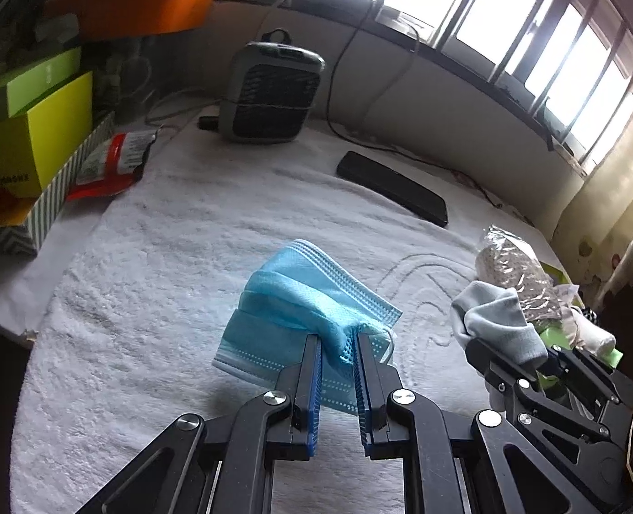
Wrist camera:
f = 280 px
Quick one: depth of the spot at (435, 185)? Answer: Estimated at 17.3 inches.
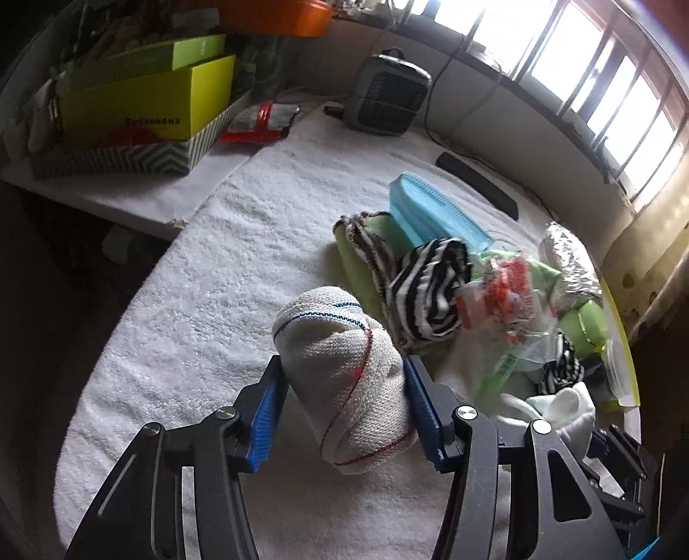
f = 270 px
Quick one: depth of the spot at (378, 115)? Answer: Estimated at 13.0 inches.
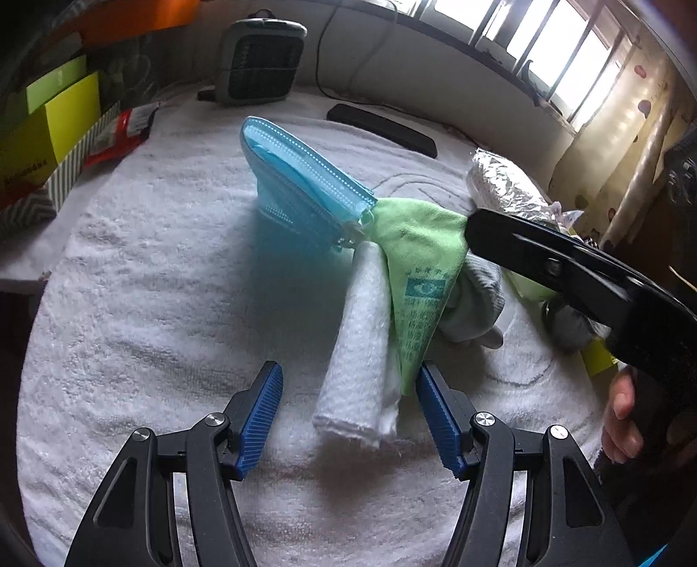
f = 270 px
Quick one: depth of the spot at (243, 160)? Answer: Estimated at 8.0 inches.
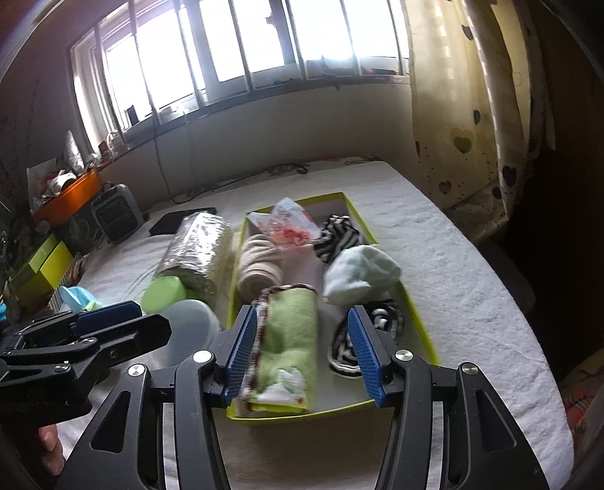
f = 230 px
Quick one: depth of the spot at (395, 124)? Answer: Estimated at 20.6 inches.
